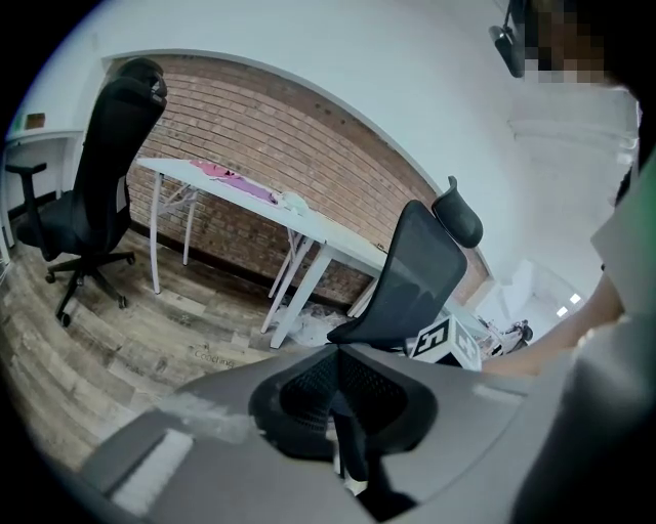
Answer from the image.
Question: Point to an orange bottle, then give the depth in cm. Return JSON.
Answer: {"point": null, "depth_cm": null}

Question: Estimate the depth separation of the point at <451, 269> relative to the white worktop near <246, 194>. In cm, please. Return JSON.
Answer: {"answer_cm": 8.9}

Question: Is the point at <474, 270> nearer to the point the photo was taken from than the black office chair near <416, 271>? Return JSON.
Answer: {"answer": false}

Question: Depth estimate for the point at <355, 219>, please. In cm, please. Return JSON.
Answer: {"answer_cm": 113.4}

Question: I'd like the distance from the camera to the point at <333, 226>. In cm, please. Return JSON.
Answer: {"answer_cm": 86.9}

